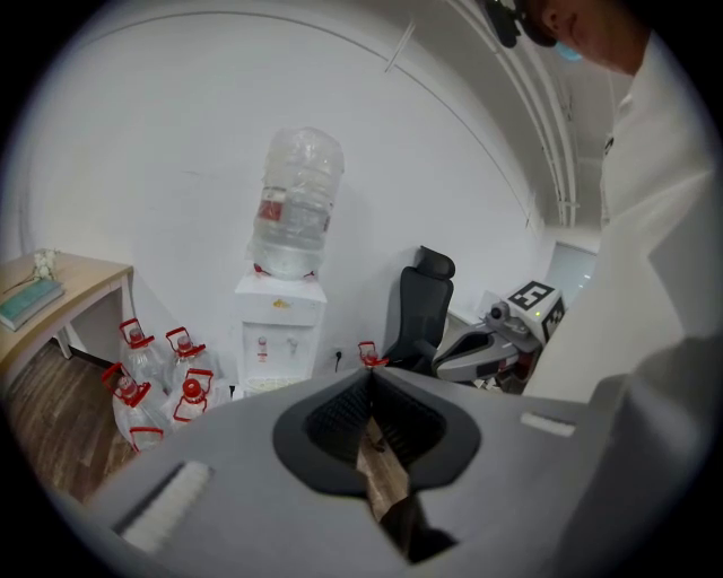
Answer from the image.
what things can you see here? a water cooler with a big bottle, clear jugs with red handles, a table with a teal book and white flowers on it, an office chair, grippers and part of a person.
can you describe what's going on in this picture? it's a fisheye view of a plain white room, with a water cooler against the wall and several clear jugs with red handles on the floor beside it. a wooden-topped table is on the left, and a dark office chair and another gripper-like device are on the right. part of a person in a light top shows along the right side, and a grey and black gripper fills the bottom.
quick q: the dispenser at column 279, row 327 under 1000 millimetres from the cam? yes
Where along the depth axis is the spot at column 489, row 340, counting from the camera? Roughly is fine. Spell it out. one hundred ninety-five millimetres
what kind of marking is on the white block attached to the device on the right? black and white square marker patterns
